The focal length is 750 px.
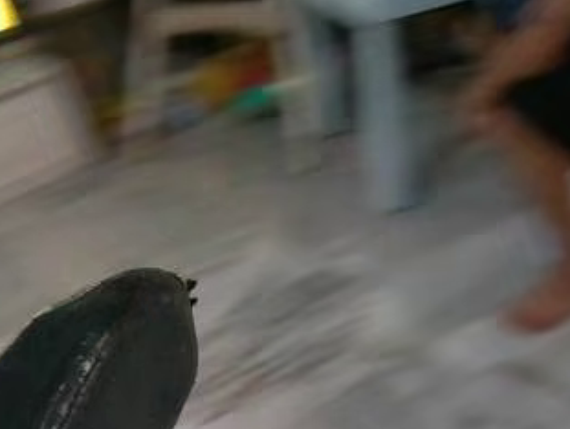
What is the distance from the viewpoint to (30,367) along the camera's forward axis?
74mm

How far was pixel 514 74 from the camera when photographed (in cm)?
104.9

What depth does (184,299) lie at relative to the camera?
4.00 inches

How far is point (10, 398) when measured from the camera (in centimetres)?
7.0

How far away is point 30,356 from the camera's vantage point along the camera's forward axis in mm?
76

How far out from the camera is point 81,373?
73mm
